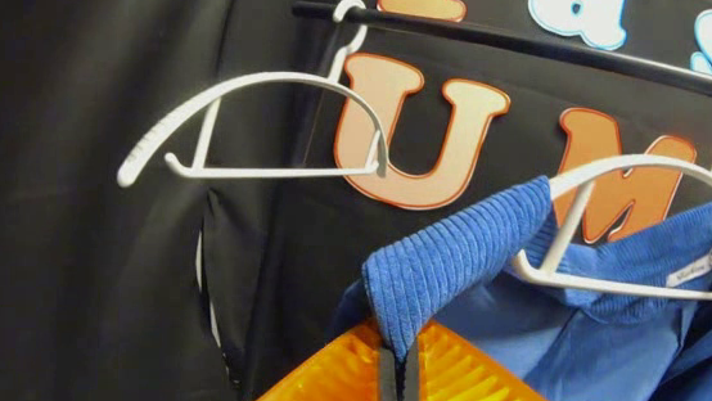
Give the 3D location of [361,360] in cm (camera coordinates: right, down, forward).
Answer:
(0.0, 5.5, 11.5)

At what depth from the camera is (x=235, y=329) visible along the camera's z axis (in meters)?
1.015

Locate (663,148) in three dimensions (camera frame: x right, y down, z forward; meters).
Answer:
(0.645, -0.091, 0.686)

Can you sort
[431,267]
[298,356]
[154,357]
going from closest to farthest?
[431,267] → [154,357] → [298,356]

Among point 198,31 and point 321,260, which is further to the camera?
point 321,260

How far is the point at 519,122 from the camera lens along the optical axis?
2.466 ft

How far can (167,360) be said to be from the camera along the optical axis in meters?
0.878

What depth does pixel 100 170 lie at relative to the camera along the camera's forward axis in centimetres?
59.8

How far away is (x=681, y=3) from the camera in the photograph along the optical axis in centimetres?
61.1

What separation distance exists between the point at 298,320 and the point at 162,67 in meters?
0.739

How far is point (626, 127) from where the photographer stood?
69.9 centimetres

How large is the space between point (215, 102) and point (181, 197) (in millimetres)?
629

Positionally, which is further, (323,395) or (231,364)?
(231,364)

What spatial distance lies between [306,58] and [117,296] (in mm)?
719

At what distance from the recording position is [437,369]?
11.1cm

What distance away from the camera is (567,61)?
0.273 meters

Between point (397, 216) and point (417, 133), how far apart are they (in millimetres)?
201

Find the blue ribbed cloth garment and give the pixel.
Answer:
[613,329]
